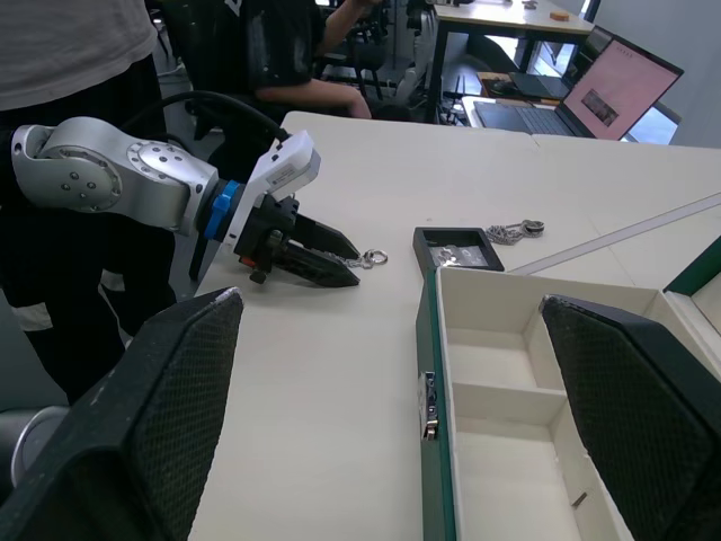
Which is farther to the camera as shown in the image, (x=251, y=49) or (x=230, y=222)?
(x=251, y=49)

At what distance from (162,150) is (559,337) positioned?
327 millimetres

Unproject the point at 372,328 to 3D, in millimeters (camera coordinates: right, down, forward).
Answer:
(9, 45, 343)

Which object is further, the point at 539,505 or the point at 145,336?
the point at 539,505

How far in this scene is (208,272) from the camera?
37.7 centimetres

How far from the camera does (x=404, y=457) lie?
261mm

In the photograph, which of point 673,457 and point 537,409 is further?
point 537,409

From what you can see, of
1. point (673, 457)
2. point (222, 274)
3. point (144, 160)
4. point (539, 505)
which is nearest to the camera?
point (673, 457)

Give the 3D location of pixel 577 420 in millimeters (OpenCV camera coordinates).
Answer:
(45, 31, 90)

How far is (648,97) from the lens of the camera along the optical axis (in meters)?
0.913

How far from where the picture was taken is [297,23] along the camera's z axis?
1.040 meters

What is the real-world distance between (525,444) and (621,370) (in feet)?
0.717

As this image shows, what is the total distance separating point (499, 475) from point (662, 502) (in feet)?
0.677

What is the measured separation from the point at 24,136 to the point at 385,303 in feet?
0.928

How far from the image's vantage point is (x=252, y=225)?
1.108ft

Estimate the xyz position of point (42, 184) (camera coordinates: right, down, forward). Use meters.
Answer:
(-0.221, -0.060, 0.304)

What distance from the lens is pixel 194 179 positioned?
33.5 centimetres

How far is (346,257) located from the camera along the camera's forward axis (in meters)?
0.402

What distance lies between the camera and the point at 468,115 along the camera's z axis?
1.127 meters

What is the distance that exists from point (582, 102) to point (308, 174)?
1.009m

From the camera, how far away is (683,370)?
66mm

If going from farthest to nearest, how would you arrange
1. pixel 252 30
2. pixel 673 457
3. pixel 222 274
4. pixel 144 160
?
pixel 252 30 > pixel 222 274 > pixel 144 160 > pixel 673 457

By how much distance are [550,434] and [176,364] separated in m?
0.263
